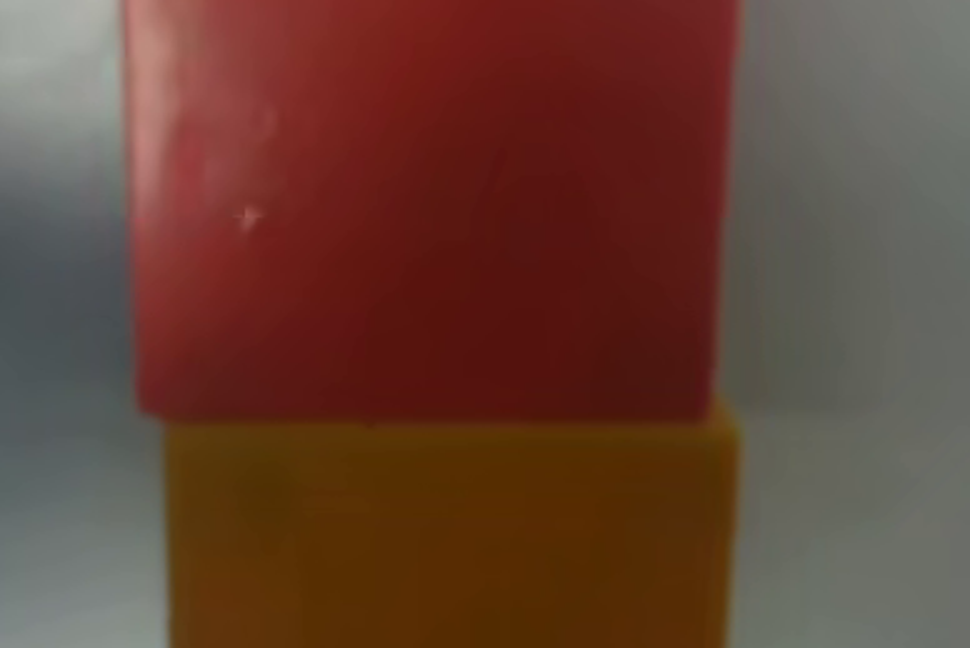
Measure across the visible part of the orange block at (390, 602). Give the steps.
True size ≈ 3.7 cm
Endpoints: (171, 609), (728, 592)
Apparent size = √((728 − 171)² + (609 − 592)²) = 557 px
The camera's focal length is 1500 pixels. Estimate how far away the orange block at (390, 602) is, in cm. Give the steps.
Depth = focal length × true size / apparent size = 1500 × 3.7 / 557 = 10.0 cm
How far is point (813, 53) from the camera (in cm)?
12.9
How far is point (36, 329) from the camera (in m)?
0.133
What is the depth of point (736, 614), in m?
0.141
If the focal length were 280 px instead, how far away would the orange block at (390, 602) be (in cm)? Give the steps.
Depth = focal length × true size / apparent size = 280 × 3.7 / 557 = 1.9 cm
